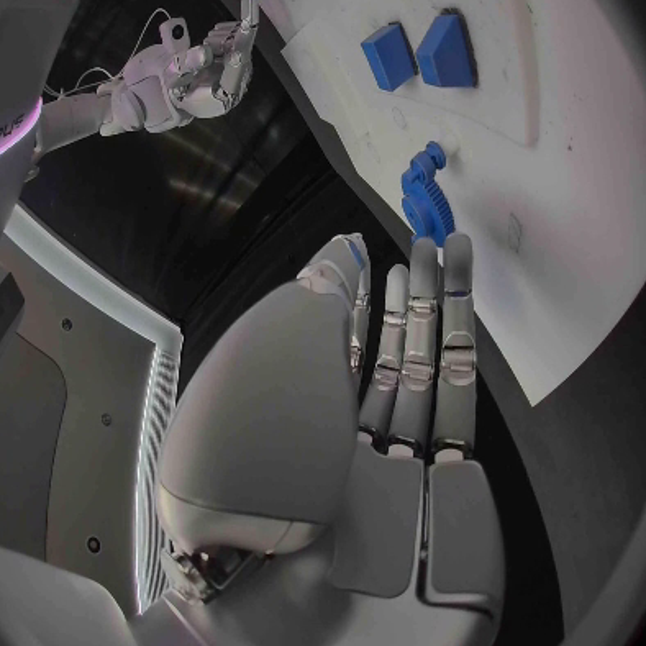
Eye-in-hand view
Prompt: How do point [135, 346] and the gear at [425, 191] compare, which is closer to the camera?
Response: The gear at [425, 191] is nearer the lens.

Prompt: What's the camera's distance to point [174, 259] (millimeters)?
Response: Estimated at 1105 mm.

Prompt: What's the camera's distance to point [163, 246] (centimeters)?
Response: Point [163, 246] sits about 101.6 cm away.

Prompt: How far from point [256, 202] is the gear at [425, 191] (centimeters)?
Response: About 109.0 cm.

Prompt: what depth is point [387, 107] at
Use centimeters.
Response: Its depth is about 13.0 cm.

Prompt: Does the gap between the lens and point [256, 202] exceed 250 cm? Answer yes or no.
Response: No.

